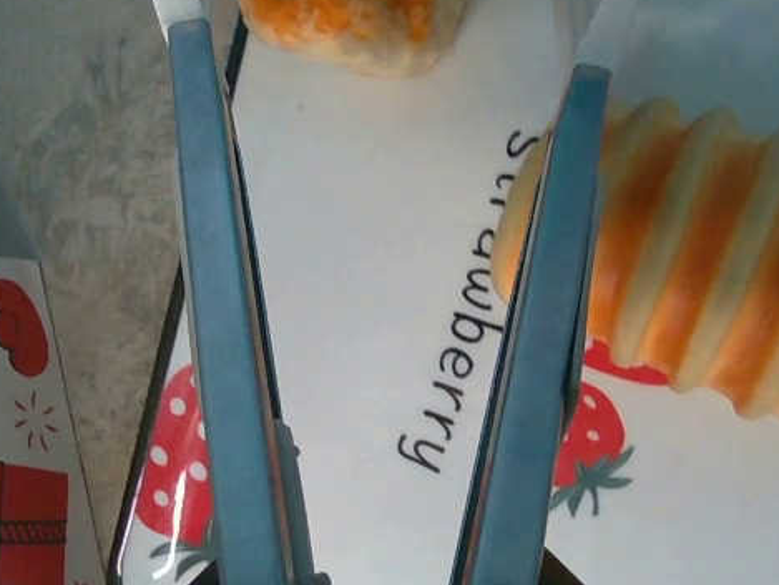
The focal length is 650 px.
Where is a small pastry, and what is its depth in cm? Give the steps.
Position in the image: (349, 4)
Edges: (244, 19), (460, 19)
Span in pixels = 460 − 244 = 216 px
True span ≈ 6.2 cm
Distance = focal length × true span / span in pixels = 650 × 6.2 / 216 = 18.7 cm
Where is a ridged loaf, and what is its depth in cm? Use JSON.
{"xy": [739, 294], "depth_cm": 13.6}
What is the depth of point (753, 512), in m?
0.17
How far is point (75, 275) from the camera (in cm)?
27.9
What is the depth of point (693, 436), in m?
0.18
